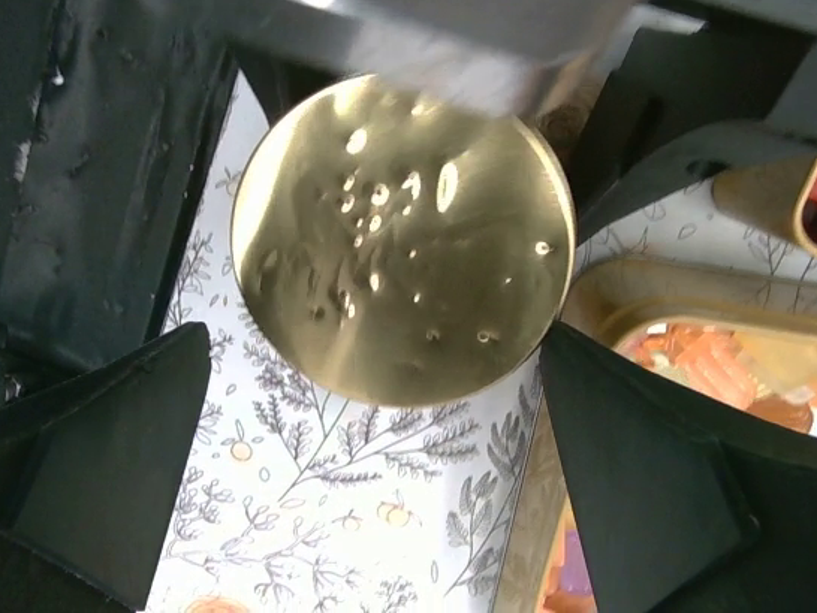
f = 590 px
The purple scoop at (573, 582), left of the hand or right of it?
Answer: right
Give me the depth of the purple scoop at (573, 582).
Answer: approx. 21.8 cm
